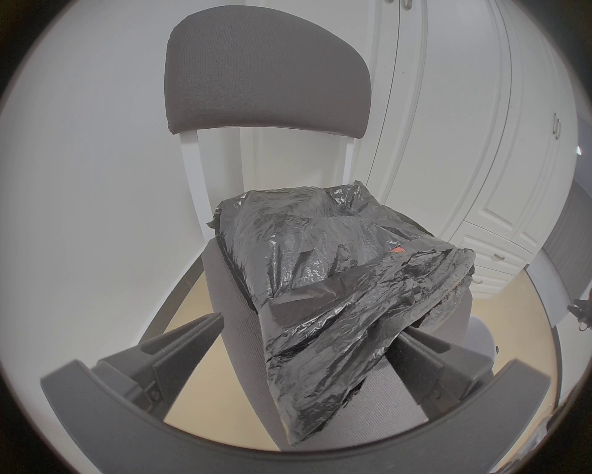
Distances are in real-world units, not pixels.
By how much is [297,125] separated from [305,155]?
8.40 inches

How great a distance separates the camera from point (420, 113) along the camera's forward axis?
0.27m

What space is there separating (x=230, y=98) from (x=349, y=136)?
0.28 m

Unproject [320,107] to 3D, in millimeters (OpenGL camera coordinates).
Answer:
(42, 216, -219)

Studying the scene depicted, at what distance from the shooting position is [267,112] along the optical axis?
184 millimetres

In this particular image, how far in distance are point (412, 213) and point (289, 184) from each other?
418mm

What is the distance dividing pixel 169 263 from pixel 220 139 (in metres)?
0.49

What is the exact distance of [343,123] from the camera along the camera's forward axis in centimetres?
26.6

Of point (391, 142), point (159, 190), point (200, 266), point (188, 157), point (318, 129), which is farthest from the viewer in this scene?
point (200, 266)

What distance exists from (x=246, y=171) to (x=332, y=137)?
0.29m

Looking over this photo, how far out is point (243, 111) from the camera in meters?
0.17

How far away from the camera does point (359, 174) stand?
0.42 meters

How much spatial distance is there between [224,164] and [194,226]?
28.5 centimetres

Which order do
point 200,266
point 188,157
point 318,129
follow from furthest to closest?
point 200,266 → point 318,129 → point 188,157

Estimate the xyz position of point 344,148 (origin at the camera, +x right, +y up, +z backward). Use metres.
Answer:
(0.120, 0.215, -0.347)

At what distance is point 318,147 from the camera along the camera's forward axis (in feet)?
1.32

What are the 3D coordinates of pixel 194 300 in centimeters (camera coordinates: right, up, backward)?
(-43.8, -27.6, -59.1)

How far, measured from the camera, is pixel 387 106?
29.2 cm

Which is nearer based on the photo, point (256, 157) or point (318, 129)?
point (318, 129)

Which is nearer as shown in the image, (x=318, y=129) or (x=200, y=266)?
(x=318, y=129)

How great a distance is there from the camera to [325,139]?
381 mm

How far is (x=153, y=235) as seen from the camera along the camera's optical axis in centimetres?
41.1

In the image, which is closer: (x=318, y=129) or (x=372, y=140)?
(x=318, y=129)
